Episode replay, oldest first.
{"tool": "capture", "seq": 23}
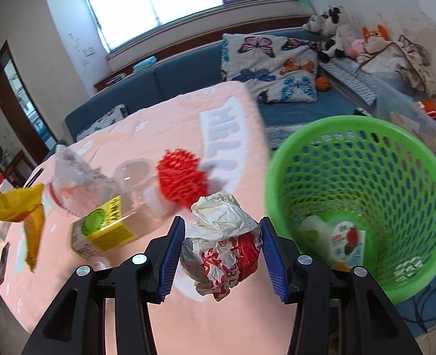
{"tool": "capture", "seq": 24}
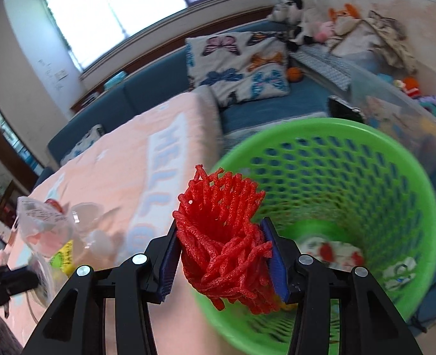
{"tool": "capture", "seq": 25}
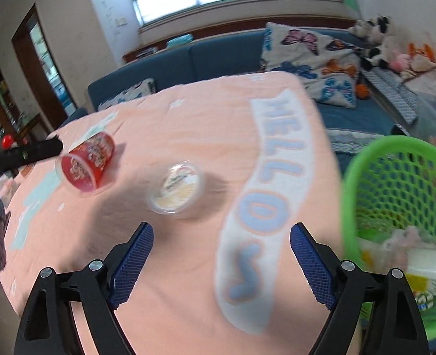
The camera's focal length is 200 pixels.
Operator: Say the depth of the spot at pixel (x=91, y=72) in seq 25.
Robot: 137.7 centimetres
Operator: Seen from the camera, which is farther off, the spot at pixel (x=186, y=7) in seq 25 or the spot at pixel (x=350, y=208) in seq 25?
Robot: The spot at pixel (x=186, y=7) in seq 25
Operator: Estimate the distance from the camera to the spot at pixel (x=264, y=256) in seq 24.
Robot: 9.2 centimetres
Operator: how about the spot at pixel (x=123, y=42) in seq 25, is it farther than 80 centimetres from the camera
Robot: Yes
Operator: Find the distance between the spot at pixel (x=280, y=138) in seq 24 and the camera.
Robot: 24.6 centimetres
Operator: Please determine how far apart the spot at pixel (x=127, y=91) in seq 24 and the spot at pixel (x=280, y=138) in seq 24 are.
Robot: 125.9 centimetres
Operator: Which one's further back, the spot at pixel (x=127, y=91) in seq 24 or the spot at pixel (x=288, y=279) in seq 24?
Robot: The spot at pixel (x=127, y=91) in seq 24
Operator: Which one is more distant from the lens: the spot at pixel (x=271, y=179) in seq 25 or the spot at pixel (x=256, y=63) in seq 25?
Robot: The spot at pixel (x=256, y=63) in seq 25
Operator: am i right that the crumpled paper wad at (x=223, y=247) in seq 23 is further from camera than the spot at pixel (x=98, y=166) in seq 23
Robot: No
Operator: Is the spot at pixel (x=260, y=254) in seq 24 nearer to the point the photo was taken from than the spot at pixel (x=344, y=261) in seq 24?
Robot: Yes
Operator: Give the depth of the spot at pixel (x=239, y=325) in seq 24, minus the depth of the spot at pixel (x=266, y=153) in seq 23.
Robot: -15.0 centimetres
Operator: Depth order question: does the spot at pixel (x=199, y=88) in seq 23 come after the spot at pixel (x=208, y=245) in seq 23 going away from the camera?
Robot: Yes
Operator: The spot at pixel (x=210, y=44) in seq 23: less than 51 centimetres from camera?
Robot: No
